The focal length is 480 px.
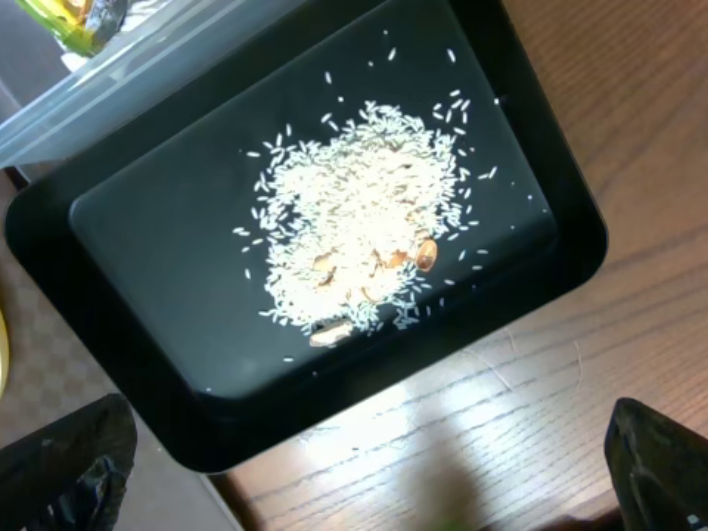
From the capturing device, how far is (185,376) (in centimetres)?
30.7

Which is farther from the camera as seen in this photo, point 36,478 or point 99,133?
point 99,133

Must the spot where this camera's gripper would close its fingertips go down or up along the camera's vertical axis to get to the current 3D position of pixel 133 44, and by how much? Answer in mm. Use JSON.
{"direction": "up", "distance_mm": 110}

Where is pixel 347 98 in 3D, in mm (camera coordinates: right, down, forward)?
(-3, -92, 261)

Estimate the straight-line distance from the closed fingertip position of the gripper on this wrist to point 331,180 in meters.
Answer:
0.195

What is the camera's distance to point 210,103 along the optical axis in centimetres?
26.2

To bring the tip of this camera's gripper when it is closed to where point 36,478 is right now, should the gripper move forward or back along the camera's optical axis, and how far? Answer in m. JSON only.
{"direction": "back", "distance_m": 0.025}

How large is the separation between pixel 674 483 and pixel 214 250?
25.3 cm

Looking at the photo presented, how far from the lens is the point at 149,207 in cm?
27.9

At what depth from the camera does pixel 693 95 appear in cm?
25.9

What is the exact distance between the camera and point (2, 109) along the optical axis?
0.266m

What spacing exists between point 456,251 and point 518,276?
0.040 meters

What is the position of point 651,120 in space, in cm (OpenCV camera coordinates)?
(16.7, -8.2, 26.3)

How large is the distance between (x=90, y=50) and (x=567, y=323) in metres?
0.299

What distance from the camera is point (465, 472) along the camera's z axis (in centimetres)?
32.4

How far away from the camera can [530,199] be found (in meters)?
0.273

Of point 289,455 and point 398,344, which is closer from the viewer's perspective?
point 398,344

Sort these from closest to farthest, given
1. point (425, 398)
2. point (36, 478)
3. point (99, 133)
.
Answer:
point (36, 478) → point (99, 133) → point (425, 398)

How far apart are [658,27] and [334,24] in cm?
17.4

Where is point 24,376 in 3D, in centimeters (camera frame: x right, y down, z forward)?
(-21.0, 7.1, 30.7)

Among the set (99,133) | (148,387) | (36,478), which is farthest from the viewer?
(148,387)

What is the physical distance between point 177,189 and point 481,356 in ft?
0.687

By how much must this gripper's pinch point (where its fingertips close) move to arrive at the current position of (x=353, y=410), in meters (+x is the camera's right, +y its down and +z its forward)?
(-0.002, 0.060, 0.218)

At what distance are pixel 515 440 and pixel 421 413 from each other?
67mm

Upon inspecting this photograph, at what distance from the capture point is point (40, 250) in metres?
0.260

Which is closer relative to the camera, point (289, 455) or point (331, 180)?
point (331, 180)

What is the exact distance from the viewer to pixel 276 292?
0.952 feet
